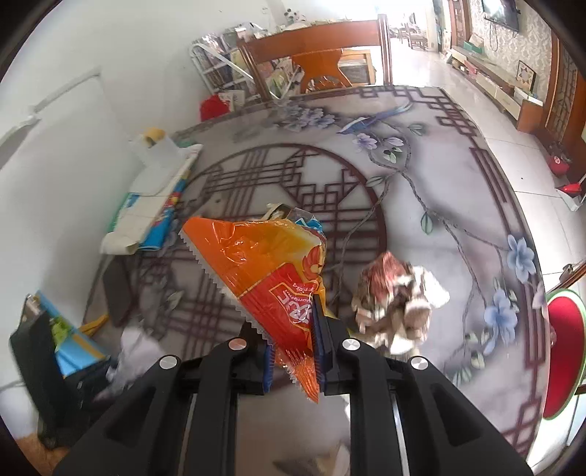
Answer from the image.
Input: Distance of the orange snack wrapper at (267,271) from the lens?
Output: About 0.097 metres.
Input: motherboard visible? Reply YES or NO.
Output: NO.
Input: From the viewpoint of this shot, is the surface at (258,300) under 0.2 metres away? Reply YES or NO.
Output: YES.
